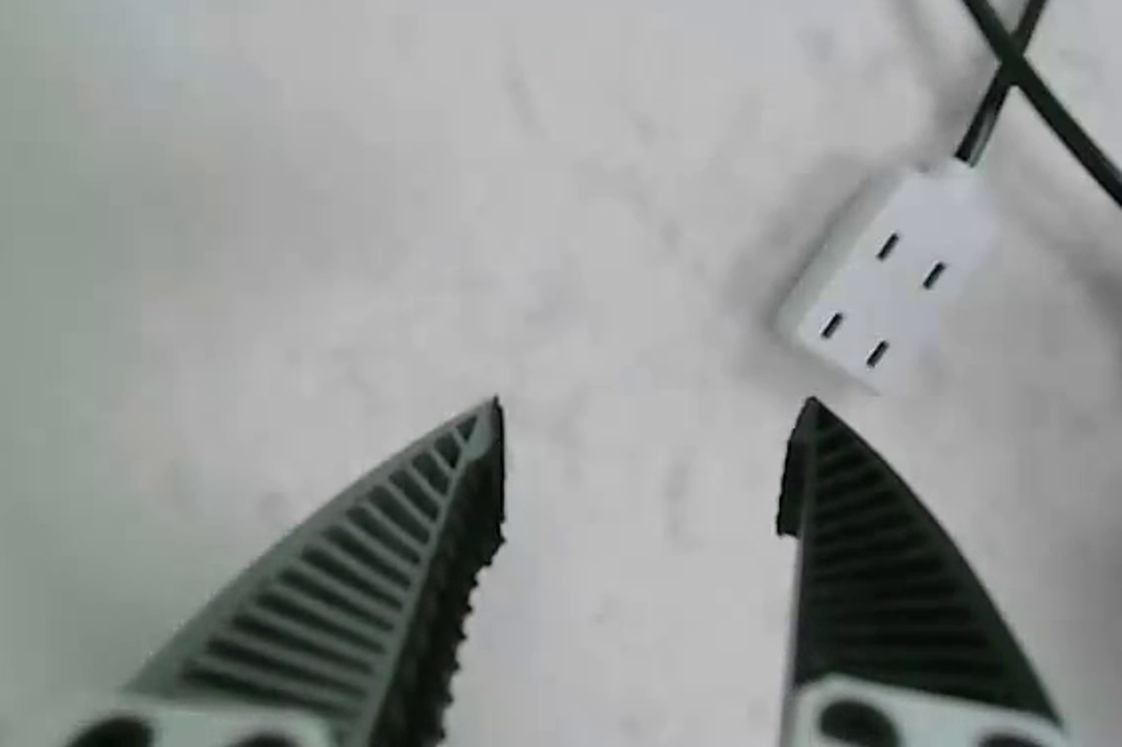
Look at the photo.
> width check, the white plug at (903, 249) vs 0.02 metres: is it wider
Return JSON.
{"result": true}
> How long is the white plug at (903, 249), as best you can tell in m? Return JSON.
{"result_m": 0.052}
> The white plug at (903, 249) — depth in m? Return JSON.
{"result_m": 0.203}
